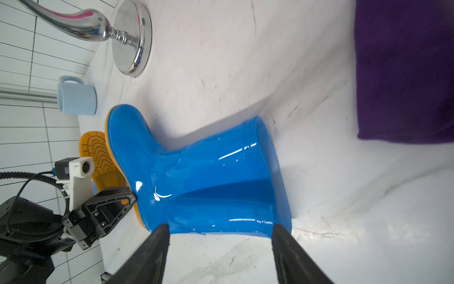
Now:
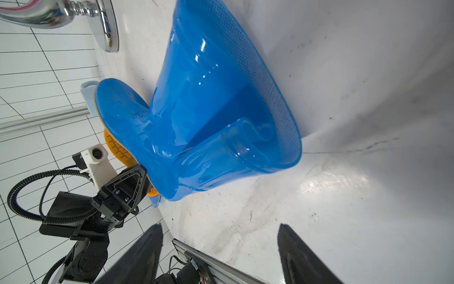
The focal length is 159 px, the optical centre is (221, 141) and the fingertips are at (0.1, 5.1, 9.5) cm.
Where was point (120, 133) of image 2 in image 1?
[124, 158]
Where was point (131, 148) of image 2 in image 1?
[128, 175]
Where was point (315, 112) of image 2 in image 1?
[301, 207]
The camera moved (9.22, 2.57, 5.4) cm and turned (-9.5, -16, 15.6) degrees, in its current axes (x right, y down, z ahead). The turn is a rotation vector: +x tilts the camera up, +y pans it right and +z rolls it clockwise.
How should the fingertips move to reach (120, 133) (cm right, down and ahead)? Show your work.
Match in image 1: (124, 158)
Lens distortion: small
With the camera's turn undone = (124, 158) rotated by (9.5, 16, -15.6) degrees = (181, 148)
Parallax in x = 181 - 120 = 61 px
Pixels from centre = 181 - 221 = -40 px
Depth = (focal length × move right - pixels from centre × move ahead) / parallax = (159 × 9.22 - (-40) × 5.4) / 61 = (1465.98 - (-216)) / 61 = 1681.98 / 61 = 27.6 cm
Right of the camera = (x - centre x) × depth / focal length = (120 - 221) × 27.6 / 159 = -17.5 cm
Down from the camera = (y - centre y) × depth / focal length = (133 - 141) × 27.6 / 159 = -1.4 cm
From the fingertips = (right, down, depth) - fingertips = (-17.5, -1.4, 27.6) - (0.1, 5.1, 9.5) = (-17.6, -6.5, 18.1) cm
Is that point where the fingertips would close? no
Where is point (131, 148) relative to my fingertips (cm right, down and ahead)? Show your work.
Match in image 1: (128, 175)
Lens distortion: small
With the camera's turn undone = (128, 175) rotated by (9.5, 16, -15.6) degrees = (189, 161)
Parallax in x = 189 - 131 = 58 px
Pixels from centre = 189 - 221 = -32 px
Depth = (focal length × move right - pixels from centre × move ahead) / parallax = (159 × 9.22 - (-32) × 5.4) / 58 = (1465.98 - (-172.8)) / 58 = 1638.78 / 58 = 28.3 cm
Right of the camera = (x - centre x) × depth / focal length = (131 - 221) × 28.3 / 159 = -16.0 cm
Down from the camera = (y - centre y) × depth / focal length = (148 - 141) × 28.3 / 159 = 1.2 cm
From the fingertips = (right, down, depth) - fingertips = (-16.0, 1.2, 28.3) - (0.1, 5.1, 9.5) = (-16.1, -3.9, 18.8) cm
Is that point where the fingertips would close? no
